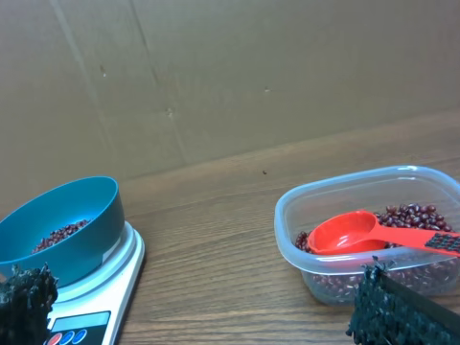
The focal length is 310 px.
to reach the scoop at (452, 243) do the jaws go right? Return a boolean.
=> true
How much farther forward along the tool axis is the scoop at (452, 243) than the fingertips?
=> roughly 9.1 cm
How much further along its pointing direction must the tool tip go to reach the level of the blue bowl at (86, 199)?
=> roughly 32.0 cm
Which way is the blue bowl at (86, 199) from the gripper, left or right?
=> left
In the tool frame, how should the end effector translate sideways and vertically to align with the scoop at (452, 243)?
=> right 15.8 cm; down 5.4 cm
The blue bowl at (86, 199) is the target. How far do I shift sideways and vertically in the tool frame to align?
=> left 17.9 cm; down 15.4 cm
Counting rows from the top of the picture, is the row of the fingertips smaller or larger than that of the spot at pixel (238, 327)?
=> smaller
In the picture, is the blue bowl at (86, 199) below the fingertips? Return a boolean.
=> false
